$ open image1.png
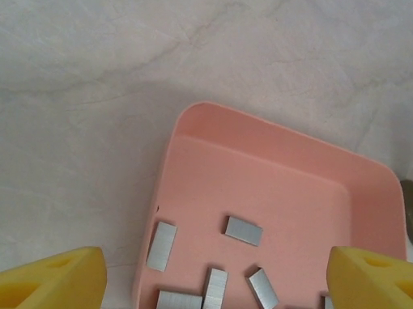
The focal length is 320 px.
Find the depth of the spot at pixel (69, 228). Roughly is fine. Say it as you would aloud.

Seven inches.

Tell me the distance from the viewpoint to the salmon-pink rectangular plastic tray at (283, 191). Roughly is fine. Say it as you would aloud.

Nine inches.

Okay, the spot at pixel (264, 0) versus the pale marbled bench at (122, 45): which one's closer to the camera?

The pale marbled bench at (122, 45).

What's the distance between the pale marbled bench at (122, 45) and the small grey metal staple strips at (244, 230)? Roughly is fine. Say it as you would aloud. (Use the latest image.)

Six inches.

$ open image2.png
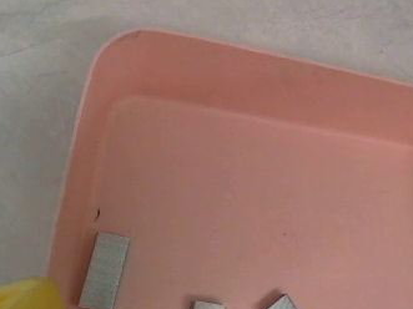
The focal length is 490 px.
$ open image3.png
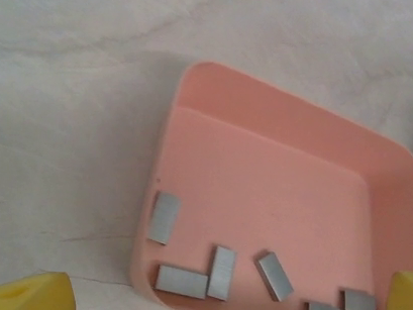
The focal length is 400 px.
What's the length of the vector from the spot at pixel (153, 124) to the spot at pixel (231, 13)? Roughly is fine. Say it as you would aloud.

Five inches.

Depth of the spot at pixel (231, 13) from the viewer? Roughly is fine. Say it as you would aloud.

Twelve inches.

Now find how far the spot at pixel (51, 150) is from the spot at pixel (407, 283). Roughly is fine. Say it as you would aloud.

Seven inches.

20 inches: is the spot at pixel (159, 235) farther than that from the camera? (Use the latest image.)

No.

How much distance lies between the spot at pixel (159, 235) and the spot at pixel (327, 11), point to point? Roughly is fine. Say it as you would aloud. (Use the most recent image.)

Ten inches.

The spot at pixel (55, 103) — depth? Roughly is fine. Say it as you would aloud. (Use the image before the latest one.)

Eight inches.

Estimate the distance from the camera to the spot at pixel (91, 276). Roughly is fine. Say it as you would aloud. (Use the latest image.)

Eight inches.

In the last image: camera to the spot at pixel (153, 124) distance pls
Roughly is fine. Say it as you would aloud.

Nine inches.

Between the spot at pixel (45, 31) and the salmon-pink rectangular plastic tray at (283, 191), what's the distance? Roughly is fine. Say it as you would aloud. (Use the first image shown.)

Eight inches.

